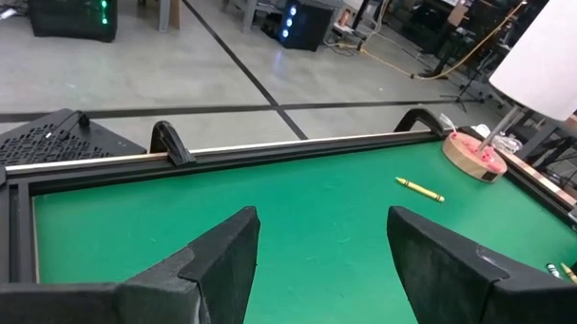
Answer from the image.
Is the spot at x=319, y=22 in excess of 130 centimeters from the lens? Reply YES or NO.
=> YES
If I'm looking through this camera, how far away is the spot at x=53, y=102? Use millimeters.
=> Maybe 1077 millimeters.
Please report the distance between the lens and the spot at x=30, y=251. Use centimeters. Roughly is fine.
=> Maybe 22 centimeters.
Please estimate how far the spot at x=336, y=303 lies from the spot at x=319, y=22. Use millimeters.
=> roughly 1974 millimeters
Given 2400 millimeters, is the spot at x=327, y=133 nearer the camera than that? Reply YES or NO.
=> YES
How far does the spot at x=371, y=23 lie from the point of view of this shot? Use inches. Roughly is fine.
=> It's about 102 inches away.
